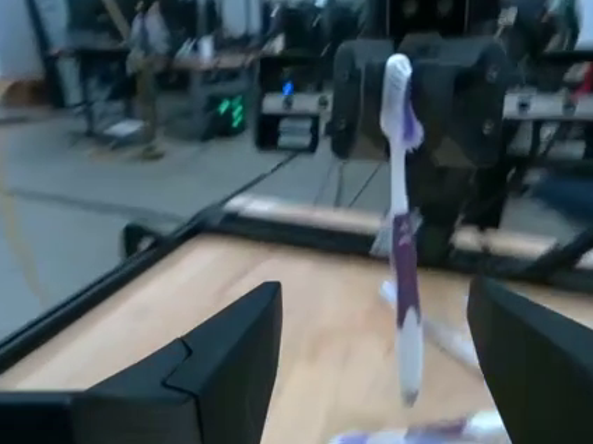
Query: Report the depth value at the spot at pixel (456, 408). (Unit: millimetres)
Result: around 390 millimetres
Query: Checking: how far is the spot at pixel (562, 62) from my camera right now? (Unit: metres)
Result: around 0.215 metres
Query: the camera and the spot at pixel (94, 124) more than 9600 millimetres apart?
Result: no
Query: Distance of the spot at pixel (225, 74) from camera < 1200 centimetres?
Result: yes
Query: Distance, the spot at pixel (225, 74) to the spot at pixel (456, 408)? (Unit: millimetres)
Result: around 5288 millimetres
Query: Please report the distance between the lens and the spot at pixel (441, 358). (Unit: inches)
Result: around 17.8 inches
